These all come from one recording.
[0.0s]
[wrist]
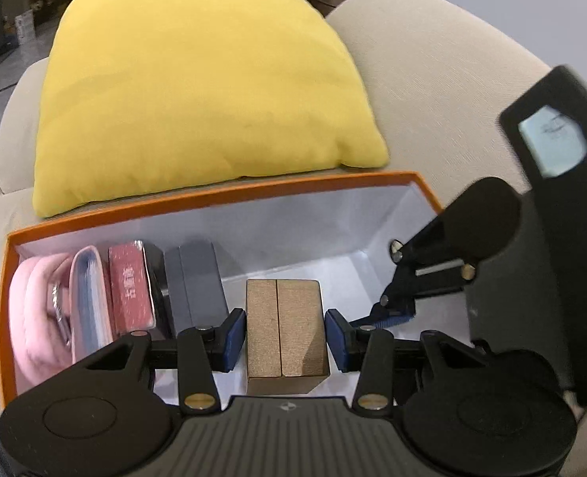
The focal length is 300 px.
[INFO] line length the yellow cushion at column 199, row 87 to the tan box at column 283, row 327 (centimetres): 23.6
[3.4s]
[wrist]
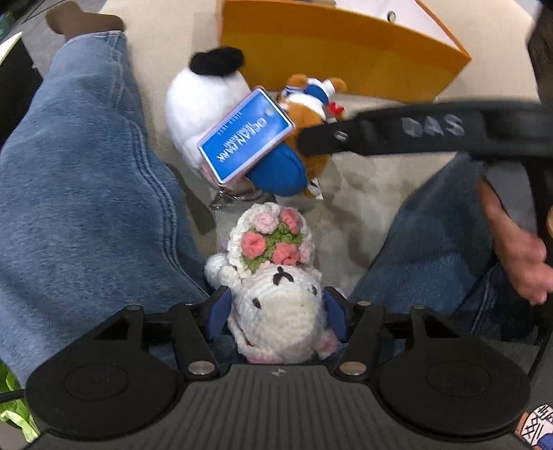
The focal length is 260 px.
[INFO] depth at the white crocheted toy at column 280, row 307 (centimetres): 12.2
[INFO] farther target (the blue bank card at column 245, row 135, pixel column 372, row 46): pixel column 372, row 46
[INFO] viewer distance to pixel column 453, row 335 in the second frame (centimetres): 6.8
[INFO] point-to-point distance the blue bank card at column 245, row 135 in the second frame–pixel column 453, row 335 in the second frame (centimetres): 13.7
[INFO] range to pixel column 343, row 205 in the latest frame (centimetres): 22.5
